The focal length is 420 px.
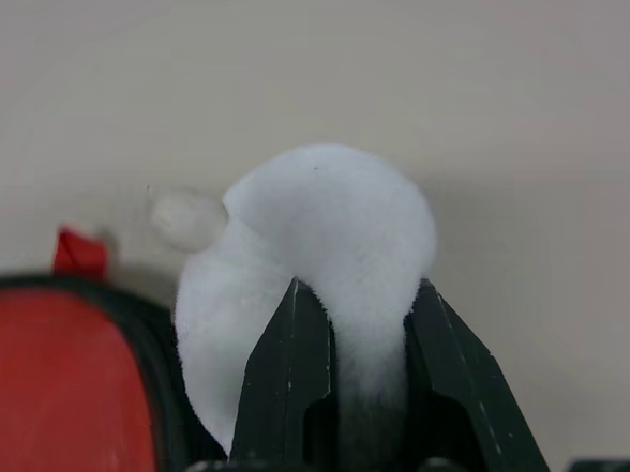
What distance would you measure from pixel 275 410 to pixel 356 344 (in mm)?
18

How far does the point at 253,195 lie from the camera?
0.098 meters

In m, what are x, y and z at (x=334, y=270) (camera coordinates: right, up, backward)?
(0.004, -0.006, -0.077)

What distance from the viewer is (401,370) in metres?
0.071

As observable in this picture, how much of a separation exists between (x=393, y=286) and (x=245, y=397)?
0.101 feet

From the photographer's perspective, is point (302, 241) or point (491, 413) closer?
point (491, 413)

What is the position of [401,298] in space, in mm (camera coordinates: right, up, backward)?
(15, -11, -74)

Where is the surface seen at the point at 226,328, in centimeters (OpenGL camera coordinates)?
(-2.0, -2.1, -9.4)

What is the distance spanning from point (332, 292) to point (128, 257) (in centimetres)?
14.0

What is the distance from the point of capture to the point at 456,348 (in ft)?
0.221

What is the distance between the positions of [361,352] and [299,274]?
0.82 inches

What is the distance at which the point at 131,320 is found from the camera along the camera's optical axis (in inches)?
6.17

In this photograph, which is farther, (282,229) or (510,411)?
(282,229)

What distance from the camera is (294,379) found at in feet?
0.205

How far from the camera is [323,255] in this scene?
79 millimetres

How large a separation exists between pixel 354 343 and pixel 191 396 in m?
0.052

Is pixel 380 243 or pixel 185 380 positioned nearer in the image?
pixel 380 243

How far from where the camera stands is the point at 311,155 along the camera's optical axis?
8.7cm

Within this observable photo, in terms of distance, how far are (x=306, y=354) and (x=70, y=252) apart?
16.3 centimetres

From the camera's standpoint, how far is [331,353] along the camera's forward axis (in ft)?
0.221

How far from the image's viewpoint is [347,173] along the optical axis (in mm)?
82
